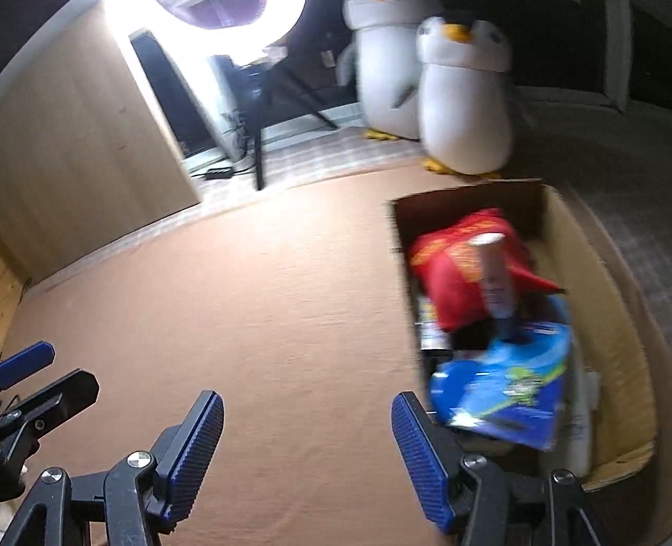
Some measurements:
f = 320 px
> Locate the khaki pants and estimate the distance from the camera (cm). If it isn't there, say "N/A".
N/A
> what depth is the point at (186, 215) at
Give it in cm.
roughly 49.8 centimetres
> the depth at the point at (245, 541), in cm?
roughly 18.4 centimetres
> Give a pixel on the red bag, and its distance along the optical axis in cm. If it isn't there, say "N/A".
(451, 265), 22.7 centimetres
> Relative to the camera, is the upright tube farther off than the point at (167, 169)? (yes/no)
If it isn't there, say "N/A".
no
